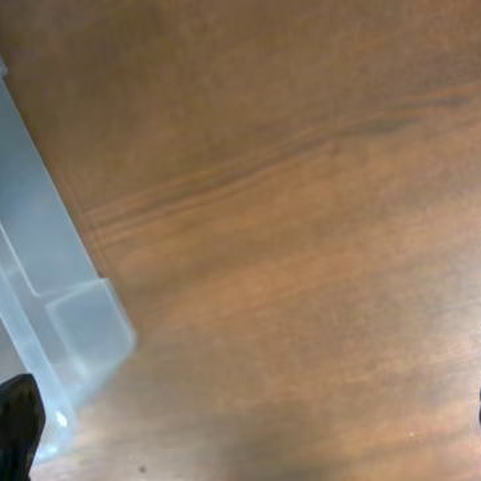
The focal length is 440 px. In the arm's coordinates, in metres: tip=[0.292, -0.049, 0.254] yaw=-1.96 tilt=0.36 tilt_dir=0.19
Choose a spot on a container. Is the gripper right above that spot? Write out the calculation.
Container: at (22, 314)
Where the gripper would land: (319, 242)
Error right in the image ≈ -0.283 m
Error up in the image ≈ -0.080 m
Image right, in the arm's axes = (cos(yaw), sin(yaw)) = (cos(-1.96), sin(-1.96)) = (-0.379, -0.925)
Image up, in the arm's axes = (-sin(yaw), cos(yaw)) = (0.925, -0.379)
Move = error right × image right + error up × image up = -0.283 × (-0.379, -0.925) + (-0.080) × (0.925, -0.379) = (0.033, 0.292) m
Goal = tip + move = (0.292, -0.049) + (0.033, 0.292) = (0.325, 0.243) m
Length of the move = √(0.033² + 0.292²) = 0.294 m
Lined up (within 0.02 m)? 0.294 ≥ 0.02, so no
